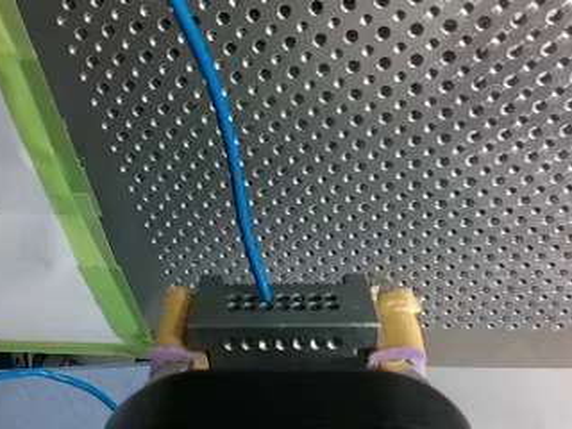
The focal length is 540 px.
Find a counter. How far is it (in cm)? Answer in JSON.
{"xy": [481, 134], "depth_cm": 37.9}
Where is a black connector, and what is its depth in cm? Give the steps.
Position in the image: (283, 326)
Opposite edges: (188, 323), (376, 321)
Size in pixels = sqrt((376 - 188)^2 + (323 - 321)^2) = 188 px
True size: about 3.9 cm
Depth = focal length * true size / size in pixels = 540 * 3.9 / 188 = 11.2 cm
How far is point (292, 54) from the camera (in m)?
0.357
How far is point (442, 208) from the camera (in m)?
0.426
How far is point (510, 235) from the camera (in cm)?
43.5
